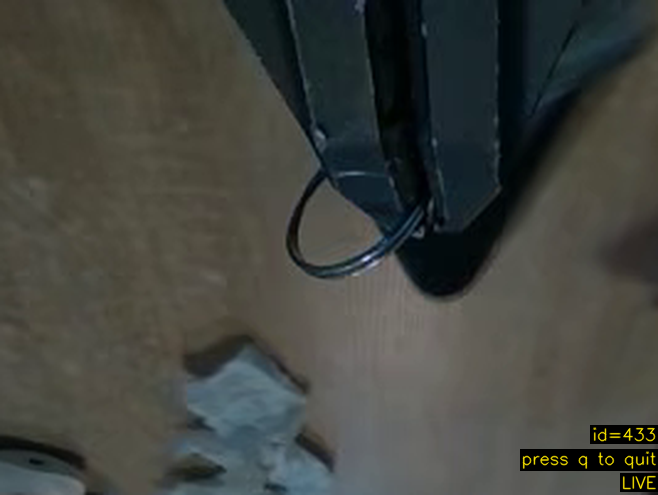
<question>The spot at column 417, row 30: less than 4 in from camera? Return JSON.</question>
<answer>{"estimate": true}</answer>
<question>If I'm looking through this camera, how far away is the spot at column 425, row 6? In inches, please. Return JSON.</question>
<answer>{"estimate_in": 2.9}</answer>
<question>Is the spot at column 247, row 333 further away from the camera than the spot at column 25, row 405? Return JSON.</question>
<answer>{"estimate": false}</answer>
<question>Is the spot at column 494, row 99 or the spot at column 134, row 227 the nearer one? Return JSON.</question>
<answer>{"estimate": "spot at column 494, row 99"}</answer>
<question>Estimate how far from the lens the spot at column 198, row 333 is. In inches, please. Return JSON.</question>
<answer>{"estimate_in": 18.7}</answer>
